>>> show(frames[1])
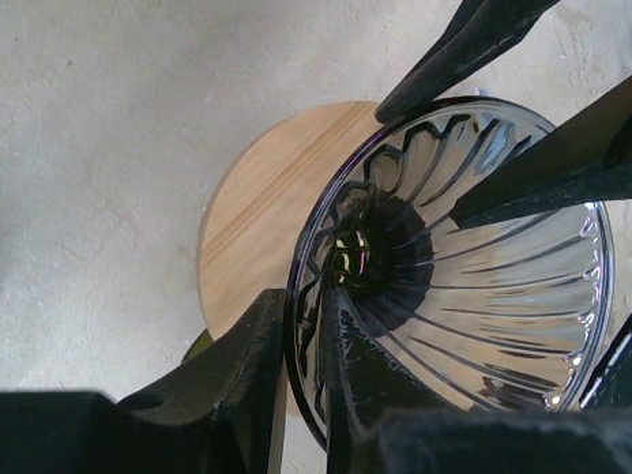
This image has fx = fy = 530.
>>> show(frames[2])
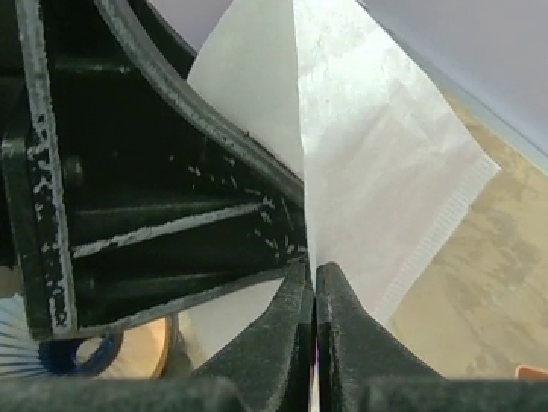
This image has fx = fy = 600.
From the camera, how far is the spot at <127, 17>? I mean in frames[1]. It's about 246 millimetres away.
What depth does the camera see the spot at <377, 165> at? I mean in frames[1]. It's 145 millimetres away.
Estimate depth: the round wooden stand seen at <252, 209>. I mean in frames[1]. It's 180 millimetres away.
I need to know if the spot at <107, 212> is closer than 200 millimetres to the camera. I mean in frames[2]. Yes
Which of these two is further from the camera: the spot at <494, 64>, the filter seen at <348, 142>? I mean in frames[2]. Farther: the spot at <494, 64>
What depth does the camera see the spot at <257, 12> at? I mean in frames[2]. It's roughly 148 millimetres from the lens.
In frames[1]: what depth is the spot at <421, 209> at Somewhere near 190 millimetres.
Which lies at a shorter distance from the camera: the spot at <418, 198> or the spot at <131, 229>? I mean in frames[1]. It's the spot at <418, 198>.
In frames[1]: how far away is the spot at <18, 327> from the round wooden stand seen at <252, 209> Best guess: 140 millimetres.
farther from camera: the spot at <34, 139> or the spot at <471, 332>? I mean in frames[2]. the spot at <471, 332>
